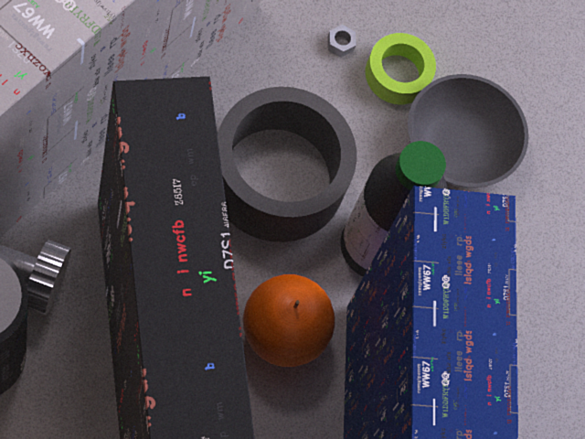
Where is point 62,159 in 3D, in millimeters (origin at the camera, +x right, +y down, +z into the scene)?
(-156, -41, 1188)

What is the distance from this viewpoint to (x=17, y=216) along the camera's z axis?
3.942 ft

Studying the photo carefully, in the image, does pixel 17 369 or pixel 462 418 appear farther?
pixel 17 369

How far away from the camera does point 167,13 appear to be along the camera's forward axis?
3.731 ft

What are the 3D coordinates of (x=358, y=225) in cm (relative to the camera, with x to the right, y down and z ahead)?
(4.5, 0.4, 118.4)

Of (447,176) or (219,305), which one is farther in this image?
(447,176)

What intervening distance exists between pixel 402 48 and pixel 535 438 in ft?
0.992

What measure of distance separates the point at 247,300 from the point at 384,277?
0.507 ft

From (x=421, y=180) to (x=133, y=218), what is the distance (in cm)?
19.7

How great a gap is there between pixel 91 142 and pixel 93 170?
1.12 inches

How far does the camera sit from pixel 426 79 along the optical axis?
128.0 centimetres

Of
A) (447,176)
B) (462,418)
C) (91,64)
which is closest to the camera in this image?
(462,418)

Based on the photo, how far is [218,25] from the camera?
4.112 ft

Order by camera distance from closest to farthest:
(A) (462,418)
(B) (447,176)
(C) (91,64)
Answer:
(A) (462,418)
(C) (91,64)
(B) (447,176)

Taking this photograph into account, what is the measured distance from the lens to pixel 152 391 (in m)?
0.979

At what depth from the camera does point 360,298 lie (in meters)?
1.171

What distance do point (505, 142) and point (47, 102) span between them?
0.369m

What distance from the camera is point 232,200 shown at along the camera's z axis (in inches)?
47.44

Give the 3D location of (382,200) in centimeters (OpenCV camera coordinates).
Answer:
(5.8, -1.2, 113.7)

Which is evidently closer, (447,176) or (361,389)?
(361,389)

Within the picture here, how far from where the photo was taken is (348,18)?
1310 millimetres

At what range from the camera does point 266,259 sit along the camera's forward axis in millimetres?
1229

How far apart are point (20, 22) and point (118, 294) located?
18.3 cm
